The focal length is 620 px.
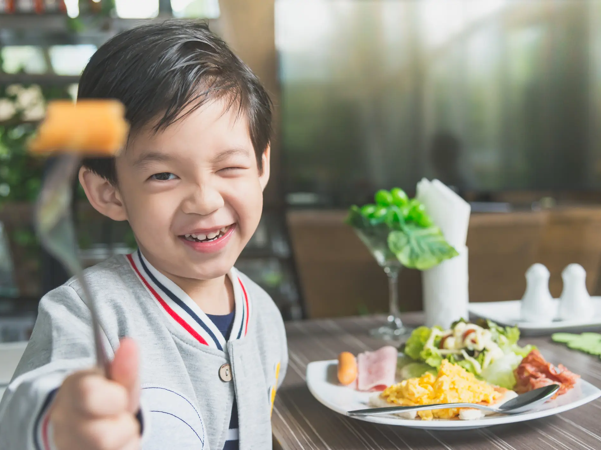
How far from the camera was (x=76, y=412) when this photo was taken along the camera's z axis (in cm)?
36

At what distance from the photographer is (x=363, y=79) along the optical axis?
2797 mm

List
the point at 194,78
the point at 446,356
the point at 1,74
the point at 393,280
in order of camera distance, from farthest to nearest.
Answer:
the point at 1,74, the point at 393,280, the point at 446,356, the point at 194,78

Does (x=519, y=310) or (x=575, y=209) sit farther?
(x=575, y=209)

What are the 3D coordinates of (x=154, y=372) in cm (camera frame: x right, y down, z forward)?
(-14, 14, 61)

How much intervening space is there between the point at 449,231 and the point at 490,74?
6.71ft

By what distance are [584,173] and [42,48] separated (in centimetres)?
254

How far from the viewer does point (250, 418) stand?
26.5 inches

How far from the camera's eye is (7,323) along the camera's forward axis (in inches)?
90.4

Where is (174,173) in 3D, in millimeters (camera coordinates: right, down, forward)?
(-121, -50, 592)

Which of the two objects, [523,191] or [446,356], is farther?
[523,191]

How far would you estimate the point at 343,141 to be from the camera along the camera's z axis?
279 centimetres

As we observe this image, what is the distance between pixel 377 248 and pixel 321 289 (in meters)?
1.52

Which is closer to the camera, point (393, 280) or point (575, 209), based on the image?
point (393, 280)

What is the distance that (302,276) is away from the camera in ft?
8.41

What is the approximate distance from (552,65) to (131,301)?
9.08ft

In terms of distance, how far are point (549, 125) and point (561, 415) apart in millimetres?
2466

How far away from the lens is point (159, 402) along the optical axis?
592 mm

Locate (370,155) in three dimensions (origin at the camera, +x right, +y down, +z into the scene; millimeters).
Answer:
(317, -317, 2801)

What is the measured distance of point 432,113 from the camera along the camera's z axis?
2844 mm

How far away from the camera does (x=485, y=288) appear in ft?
8.56

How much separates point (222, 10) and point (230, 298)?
2.34 meters

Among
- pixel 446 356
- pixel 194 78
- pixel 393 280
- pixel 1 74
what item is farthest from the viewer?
pixel 1 74
